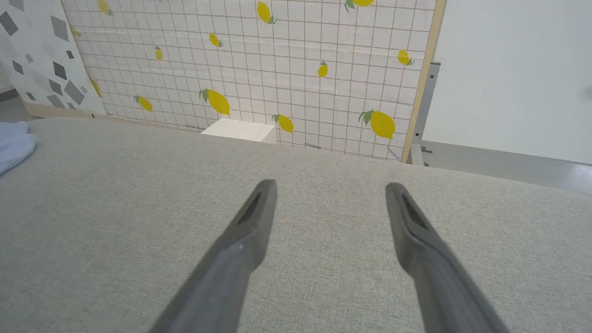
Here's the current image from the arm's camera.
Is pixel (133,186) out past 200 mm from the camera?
yes
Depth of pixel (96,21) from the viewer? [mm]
1011 mm
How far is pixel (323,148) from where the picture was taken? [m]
0.988 m
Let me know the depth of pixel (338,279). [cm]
23.4 cm
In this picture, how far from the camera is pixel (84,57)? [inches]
44.1 in
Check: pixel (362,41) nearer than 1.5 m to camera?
yes
